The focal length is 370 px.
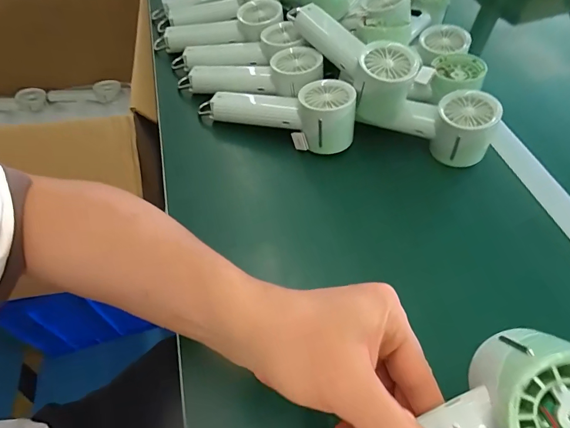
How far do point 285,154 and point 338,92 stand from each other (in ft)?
0.310

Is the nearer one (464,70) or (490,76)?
(464,70)

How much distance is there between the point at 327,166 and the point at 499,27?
0.896 m

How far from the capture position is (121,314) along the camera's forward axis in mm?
955

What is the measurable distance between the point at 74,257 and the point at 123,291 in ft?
0.149

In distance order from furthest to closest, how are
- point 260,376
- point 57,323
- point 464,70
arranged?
point 57,323, point 464,70, point 260,376

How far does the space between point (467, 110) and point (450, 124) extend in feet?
0.109

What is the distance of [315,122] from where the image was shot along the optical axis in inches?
15.69

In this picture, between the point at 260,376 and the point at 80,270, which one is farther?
the point at 80,270

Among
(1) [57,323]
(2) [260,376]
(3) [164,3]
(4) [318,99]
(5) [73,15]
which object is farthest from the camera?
(1) [57,323]

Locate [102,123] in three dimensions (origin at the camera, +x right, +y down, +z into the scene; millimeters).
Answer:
(-251, -125, 505)

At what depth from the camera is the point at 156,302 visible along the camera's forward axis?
9.88 inches

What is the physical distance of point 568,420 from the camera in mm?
169

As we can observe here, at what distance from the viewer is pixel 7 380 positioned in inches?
35.74

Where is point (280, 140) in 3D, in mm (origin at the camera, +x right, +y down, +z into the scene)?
(-6, -88, 442)

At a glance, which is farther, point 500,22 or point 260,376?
point 500,22

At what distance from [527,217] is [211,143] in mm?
405

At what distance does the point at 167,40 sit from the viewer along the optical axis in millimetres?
549

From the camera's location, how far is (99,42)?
87.6cm

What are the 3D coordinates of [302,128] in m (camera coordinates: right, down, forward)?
(0.020, -0.098, 0.420)

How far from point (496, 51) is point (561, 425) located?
1.141 meters

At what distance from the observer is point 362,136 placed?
1.454 feet

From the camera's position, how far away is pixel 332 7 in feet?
1.828
